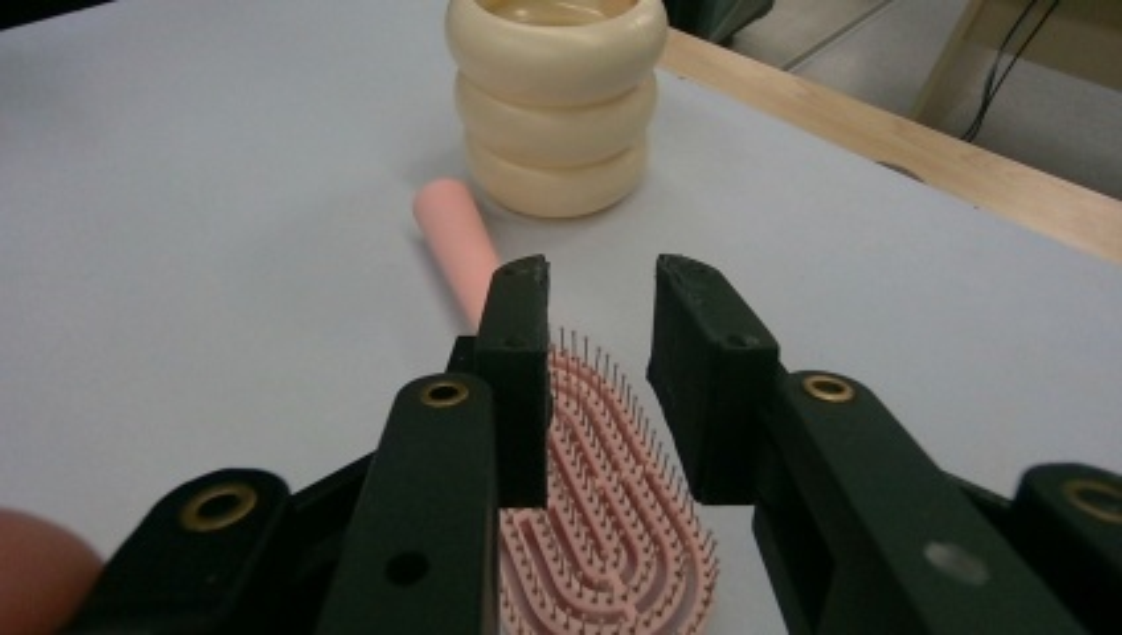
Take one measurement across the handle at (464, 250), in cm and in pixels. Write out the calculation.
Actual span ≈ 2.8 cm
Endpoints: (434, 263), (490, 240)
Span in the image = sqrt((490 - 434)^2 + (263 - 240)^2) = 61 px
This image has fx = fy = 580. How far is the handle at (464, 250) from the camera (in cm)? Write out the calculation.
Distance = focal length * actual span / span in the image = 580 * 2.8 / 61 = 26.6 cm
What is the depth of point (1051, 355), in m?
0.25
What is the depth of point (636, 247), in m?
0.29
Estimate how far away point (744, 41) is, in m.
1.96
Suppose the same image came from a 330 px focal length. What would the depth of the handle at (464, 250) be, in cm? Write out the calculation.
Distance = focal length * actual span / span in the image = 330 * 2.8 / 61 = 15.1 cm
